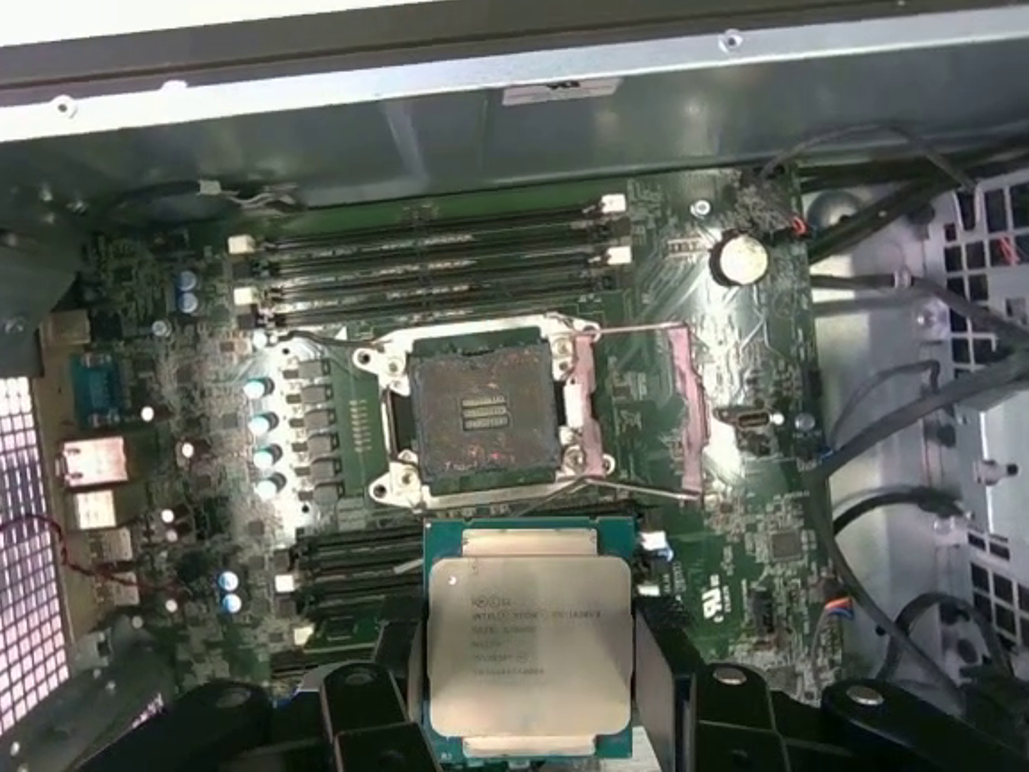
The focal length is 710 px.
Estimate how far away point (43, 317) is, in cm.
24.4
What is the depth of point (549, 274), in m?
0.296
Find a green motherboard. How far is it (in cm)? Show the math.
Location: (245, 329)
Edge pixels: (144, 481), (821, 429)
Apparent size = √((821 - 144)² + (481 - 429)²) = 679 px
Actual size ≈ 28.8 cm
Distance = focal length × actual size / apparent size = 710 × 28.8 / 679 = 30.1 cm
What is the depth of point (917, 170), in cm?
31.2
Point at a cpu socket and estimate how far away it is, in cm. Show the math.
Location: (486, 413)
Edge pixels: (384, 423), (590, 400)
Apparent size = √((590 - 384)² + (423 - 400)²) = 207 px
Actual size ≈ 8.6 cm
Distance = focal length × actual size / apparent size = 710 × 8.6 / 207 = 29.5 cm
